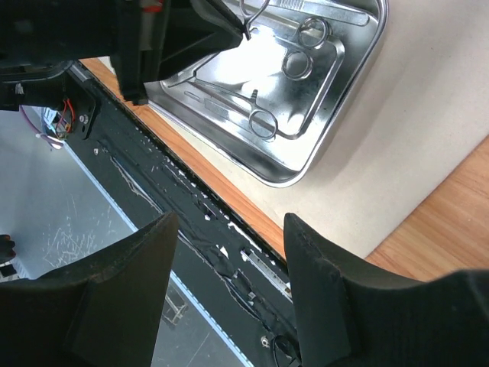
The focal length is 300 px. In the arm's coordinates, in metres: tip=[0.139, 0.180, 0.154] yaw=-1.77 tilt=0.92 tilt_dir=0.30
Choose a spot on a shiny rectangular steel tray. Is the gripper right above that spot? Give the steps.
Shiny rectangular steel tray: pixel (299, 68)
Where the gripper would land: (317, 190)
Gap right in the image ~ -0.018 m
Gap up in the image ~ 0.109 m
Image right, in the arm's axes = (cos(yaw), sin(yaw)) = (cos(-1.77), sin(-1.77)) = (-0.198, -0.980)
Image up, in the arm's axes = (-sin(yaw), cos(yaw)) = (0.980, -0.198)
Move = gap right * image right + gap up * image up = -0.018 * (-0.198, -0.980) + 0.109 * (0.980, -0.198) = (0.110, -0.004) m
New position = tip + move = (0.139, 0.180) + (0.110, -0.004) = (0.249, 0.176) m
Length of the move = sqrt(0.110**2 + (-0.004)**2) = 0.110 m
Lined up (within 0.02 m)? 0.110 >= 0.02, so no
